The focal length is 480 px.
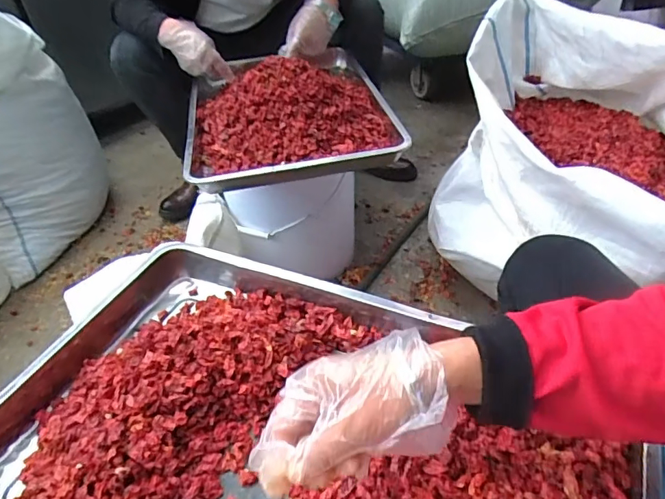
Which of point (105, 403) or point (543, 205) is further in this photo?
point (543, 205)

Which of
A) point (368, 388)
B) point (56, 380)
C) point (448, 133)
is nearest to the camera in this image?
point (368, 388)

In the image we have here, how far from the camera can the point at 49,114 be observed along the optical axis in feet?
4.072

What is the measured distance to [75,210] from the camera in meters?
1.375

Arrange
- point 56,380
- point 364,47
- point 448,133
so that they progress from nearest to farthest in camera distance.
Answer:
point 56,380
point 364,47
point 448,133

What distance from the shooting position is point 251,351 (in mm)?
506

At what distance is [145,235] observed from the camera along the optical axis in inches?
54.89

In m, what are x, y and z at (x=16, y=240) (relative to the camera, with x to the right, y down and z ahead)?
(-0.827, -0.022, 1.264)

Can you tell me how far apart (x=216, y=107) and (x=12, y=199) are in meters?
0.646

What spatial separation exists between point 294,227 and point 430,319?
0.553 metres

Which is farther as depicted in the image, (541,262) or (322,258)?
(322,258)

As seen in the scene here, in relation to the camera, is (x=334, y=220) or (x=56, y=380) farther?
(x=334, y=220)

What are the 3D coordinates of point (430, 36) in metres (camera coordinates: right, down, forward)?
(0.314, -0.679, 1.540)

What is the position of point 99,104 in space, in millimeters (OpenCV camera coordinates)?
(-927, -576, 1917)

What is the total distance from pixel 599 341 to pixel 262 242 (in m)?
0.817

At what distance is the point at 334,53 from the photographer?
4.089ft

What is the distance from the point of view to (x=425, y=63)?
166.5 centimetres

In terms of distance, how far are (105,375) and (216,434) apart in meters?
0.138

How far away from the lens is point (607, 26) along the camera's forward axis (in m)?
0.872

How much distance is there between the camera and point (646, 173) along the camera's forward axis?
2.802 feet

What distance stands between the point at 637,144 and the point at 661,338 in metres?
0.710

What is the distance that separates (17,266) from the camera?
126.2cm

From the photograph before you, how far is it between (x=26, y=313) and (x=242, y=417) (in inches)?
38.71
